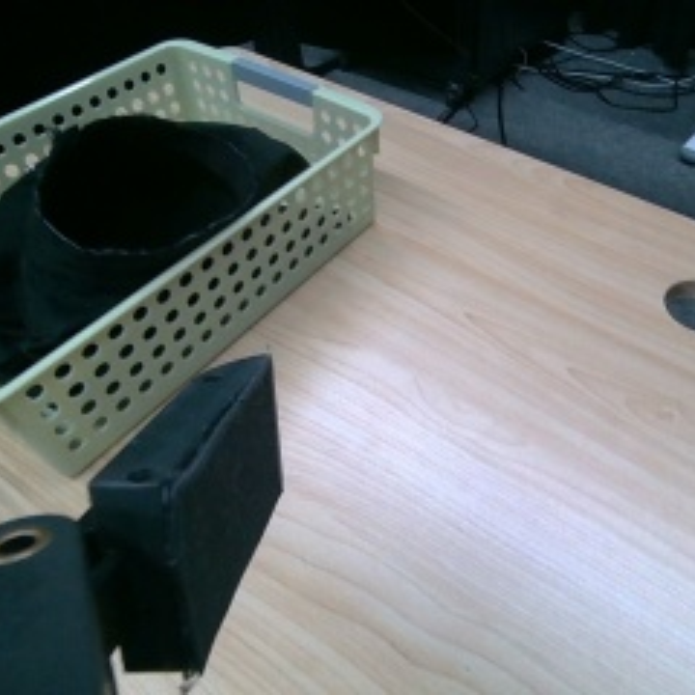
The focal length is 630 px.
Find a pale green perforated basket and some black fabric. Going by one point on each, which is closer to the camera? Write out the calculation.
Pale green perforated basket: pixel (85, 398), depth ≈ 31.0 cm
Black fabric: pixel (149, 180), depth ≈ 37.6 cm
Comparison: 31.0 < 37.6
Closer to the camera: pale green perforated basket
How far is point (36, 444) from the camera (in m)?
0.30
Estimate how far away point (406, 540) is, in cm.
31.5
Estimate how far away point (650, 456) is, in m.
0.35
